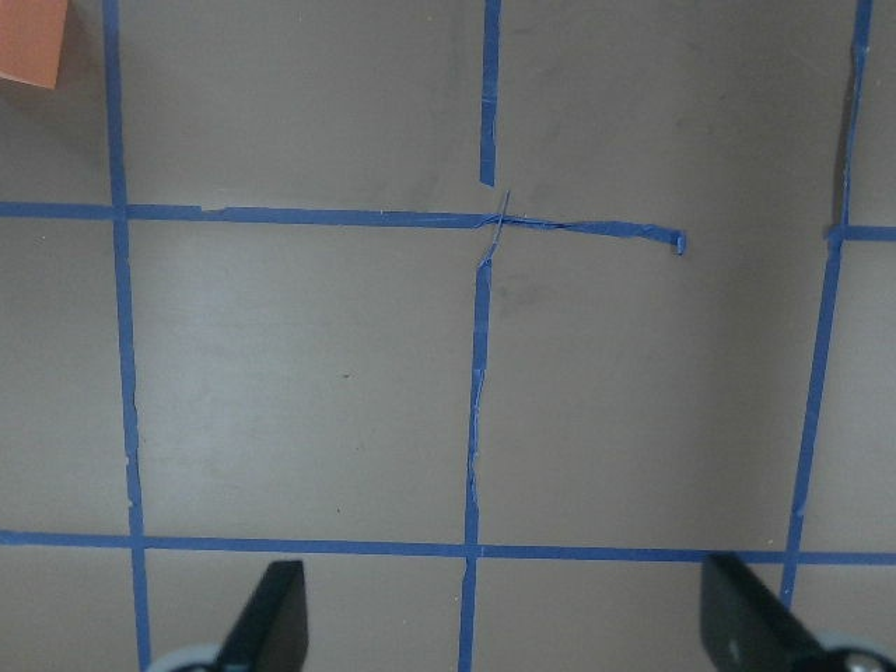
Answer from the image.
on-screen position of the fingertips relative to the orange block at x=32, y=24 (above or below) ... Below.
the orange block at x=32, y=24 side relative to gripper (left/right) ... Left.
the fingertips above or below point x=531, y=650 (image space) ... Above.
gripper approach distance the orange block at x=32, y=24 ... 0.244 m.
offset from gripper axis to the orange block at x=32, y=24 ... 0.262 m to the left / 0.220 m up.
